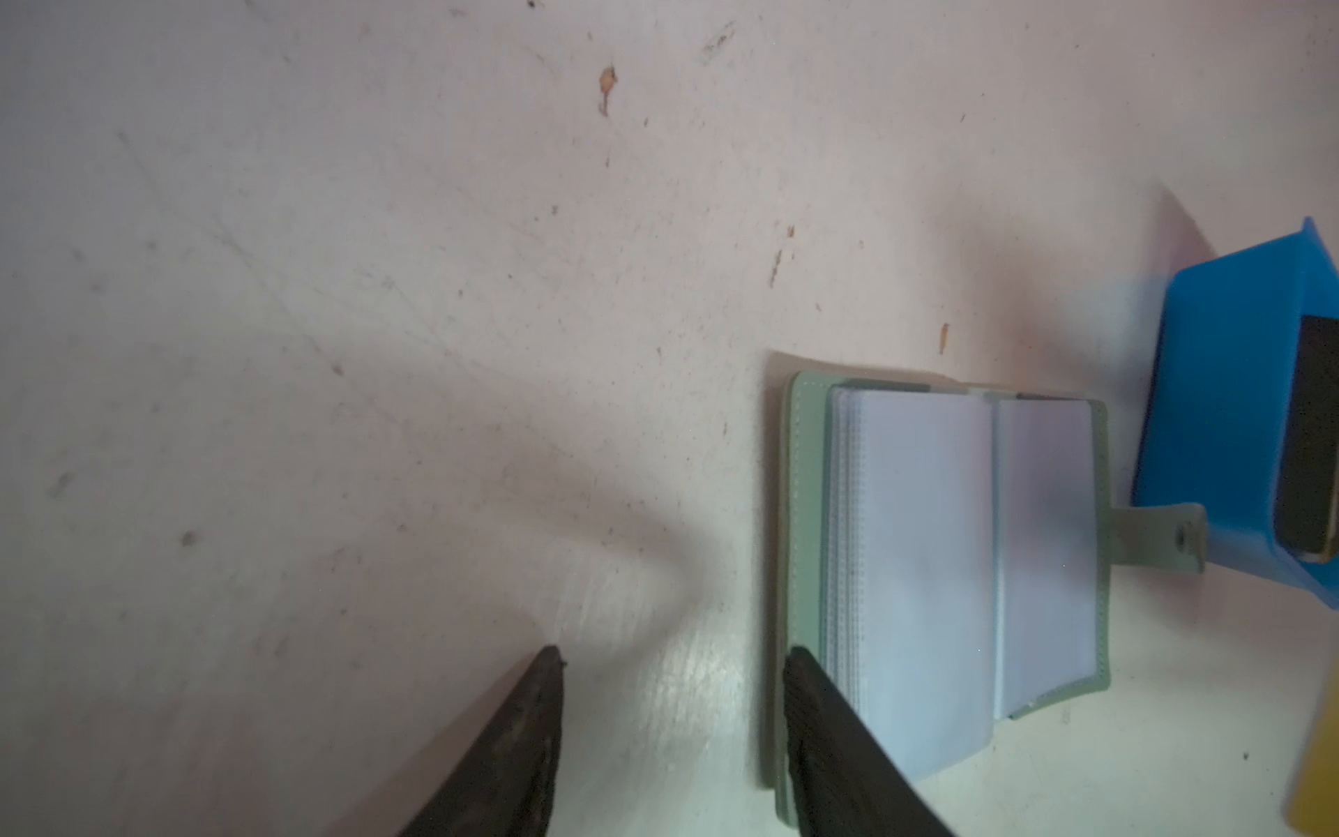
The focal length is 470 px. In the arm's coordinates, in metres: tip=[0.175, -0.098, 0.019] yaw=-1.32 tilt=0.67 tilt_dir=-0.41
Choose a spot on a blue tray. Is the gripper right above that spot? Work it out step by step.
Blue tray: at (1223, 406)
Where the gripper would land: (643, 653)
Error right in the picture ≈ 0.240 m
Error up in the picture ≈ 0.056 m
Picture right, in the arm's axes = (cos(yaw), sin(yaw)) = (cos(-1.32), sin(-1.32)) = (0.248, -0.969)
Picture up, in the arm's axes = (-sin(yaw), cos(yaw)) = (0.969, 0.248)
Move = error right × picture right + error up × picture up = 0.240 × (0.248, -0.969) + 0.056 × (0.969, 0.248) = (0.114, -0.219) m
Goal = tip + move = (0.175, -0.098) + (0.114, -0.219) = (0.289, -0.317) m
Length of the move = √(0.114² + (-0.219)²) = 0.247 m
Lined up (within 0.02 m)? 0.247 ≥ 0.02, so no
